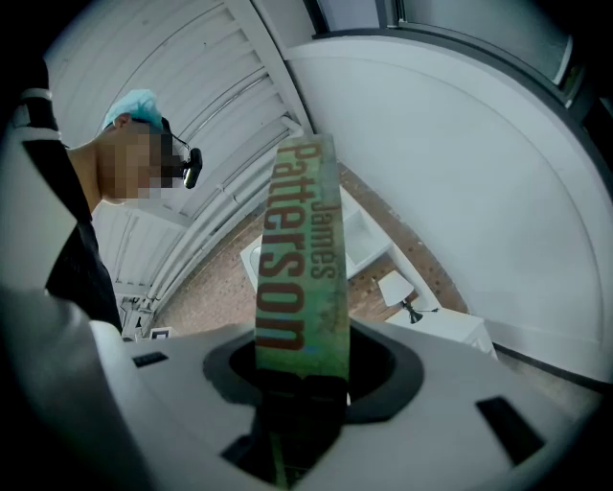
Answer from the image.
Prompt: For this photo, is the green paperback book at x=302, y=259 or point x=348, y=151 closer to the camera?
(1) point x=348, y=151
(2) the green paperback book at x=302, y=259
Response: 2

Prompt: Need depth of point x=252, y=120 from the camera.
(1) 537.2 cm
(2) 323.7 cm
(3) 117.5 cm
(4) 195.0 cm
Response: 3

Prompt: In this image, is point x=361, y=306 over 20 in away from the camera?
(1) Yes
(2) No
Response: 1

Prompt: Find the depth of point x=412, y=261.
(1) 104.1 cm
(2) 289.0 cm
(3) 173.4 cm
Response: 1

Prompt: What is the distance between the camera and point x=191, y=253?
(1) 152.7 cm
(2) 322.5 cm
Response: 1

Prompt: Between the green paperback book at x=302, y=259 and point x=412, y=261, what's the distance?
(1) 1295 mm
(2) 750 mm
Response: 1

